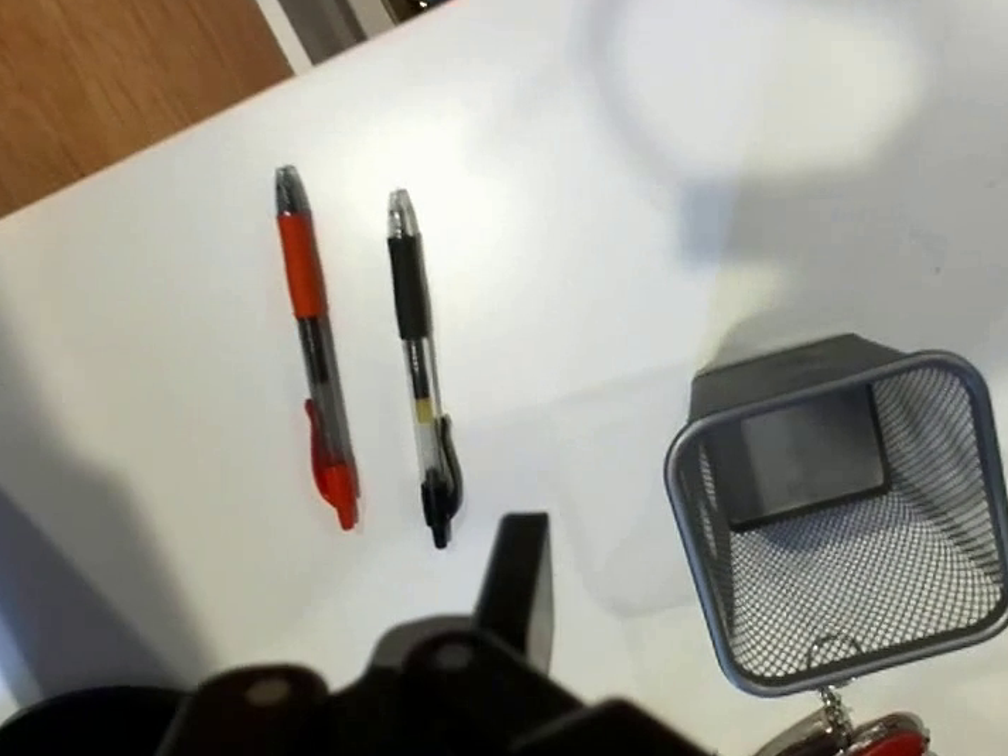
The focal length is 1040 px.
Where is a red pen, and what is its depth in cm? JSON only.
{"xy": [315, 339], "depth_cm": 39.7}
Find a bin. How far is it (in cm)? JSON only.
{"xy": [854, 551], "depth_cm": 41.5}
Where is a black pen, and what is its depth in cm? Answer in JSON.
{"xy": [414, 331], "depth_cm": 39.7}
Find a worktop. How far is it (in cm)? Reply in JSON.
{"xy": [600, 253], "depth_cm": 39.7}
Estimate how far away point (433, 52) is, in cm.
37.3
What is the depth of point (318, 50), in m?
0.641
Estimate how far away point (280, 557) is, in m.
0.433
